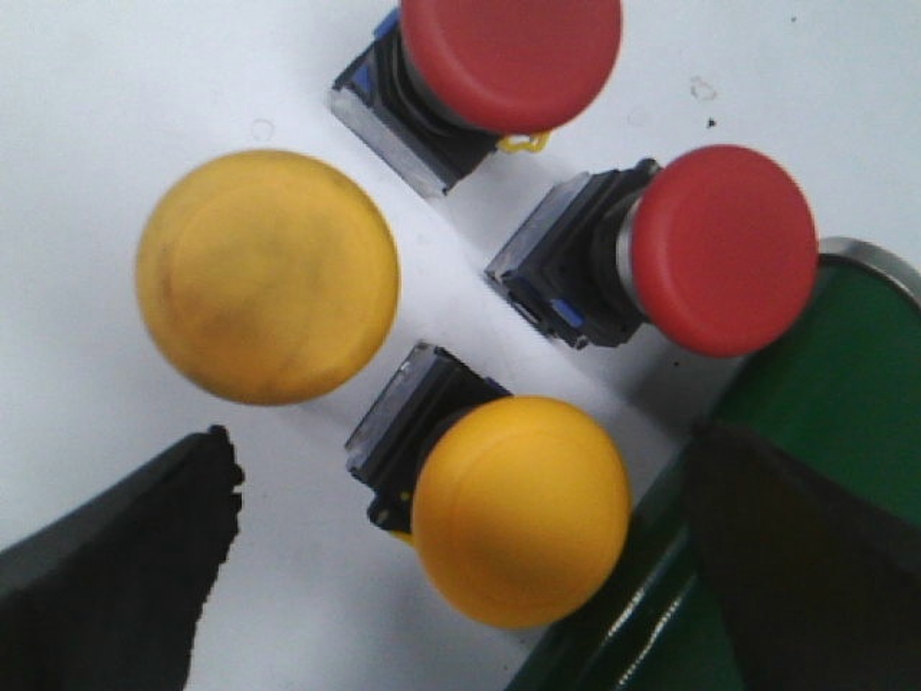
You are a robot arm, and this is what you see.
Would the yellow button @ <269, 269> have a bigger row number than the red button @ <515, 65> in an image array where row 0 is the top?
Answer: yes
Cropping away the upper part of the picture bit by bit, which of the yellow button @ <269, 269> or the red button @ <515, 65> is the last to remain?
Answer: the yellow button
